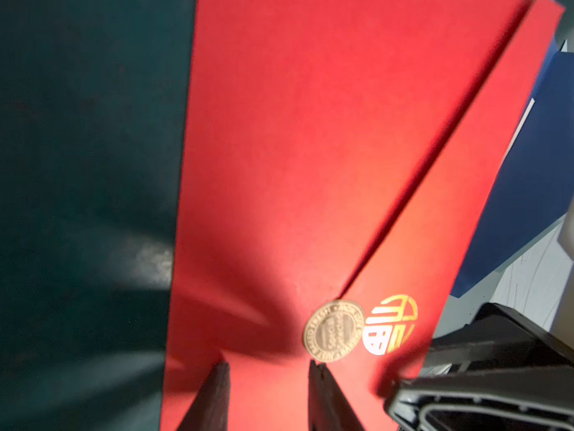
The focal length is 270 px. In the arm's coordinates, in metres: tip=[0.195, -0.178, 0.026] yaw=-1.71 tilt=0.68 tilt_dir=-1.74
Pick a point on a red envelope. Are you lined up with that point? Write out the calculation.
Red envelope: pixel (348, 82)
Spot straight below the gripper: (263, 369)
Error right in the image ≈ 0.025 m
Error up in the image ≈ 0.086 m
Image right, in the arm's axes = (cos(yaw), sin(yaw)) = (cos(-1.71), sin(-1.71)) = (-0.139, -0.990)
Image up, in the arm's axes = (-sin(yaw), cos(yaw)) = (0.990, -0.139)
Move = error right × image right + error up × image up = 0.025 × (-0.139, -0.990) + 0.086 × (0.990, -0.139) = (0.082, -0.037) m
Goal = tip + move = (0.195, -0.178) + (0.082, -0.037) = (0.277, -0.215) m
Length of the move = √(0.082² + (-0.037)²) = 0.090 m
Lined up (within 0.02 m)? 0.090 ≥ 0.02, so no
